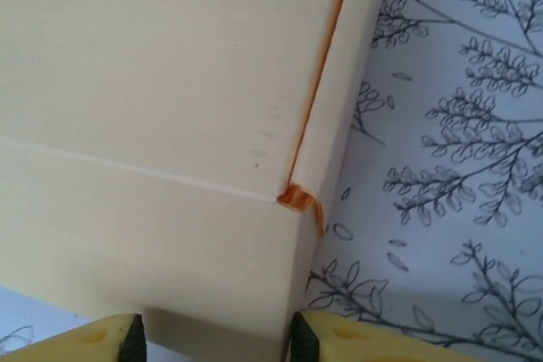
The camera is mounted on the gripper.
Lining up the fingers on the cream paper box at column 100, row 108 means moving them 2 cm left and 4 cm up.
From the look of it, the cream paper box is 9 cm from the camera.
